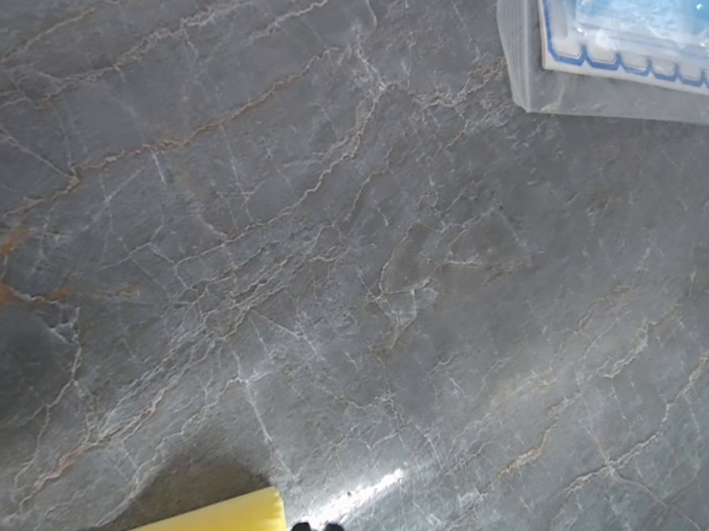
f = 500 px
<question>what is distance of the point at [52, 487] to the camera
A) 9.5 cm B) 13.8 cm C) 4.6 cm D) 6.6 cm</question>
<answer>B)</answer>
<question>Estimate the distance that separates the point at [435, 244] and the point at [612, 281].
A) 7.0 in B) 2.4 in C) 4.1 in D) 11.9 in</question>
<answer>C)</answer>
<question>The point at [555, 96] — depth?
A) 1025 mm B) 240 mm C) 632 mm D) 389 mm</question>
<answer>B)</answer>
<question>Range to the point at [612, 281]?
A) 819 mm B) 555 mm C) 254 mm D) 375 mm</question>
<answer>C)</answer>
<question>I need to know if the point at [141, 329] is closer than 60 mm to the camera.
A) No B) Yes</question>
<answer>A)</answer>
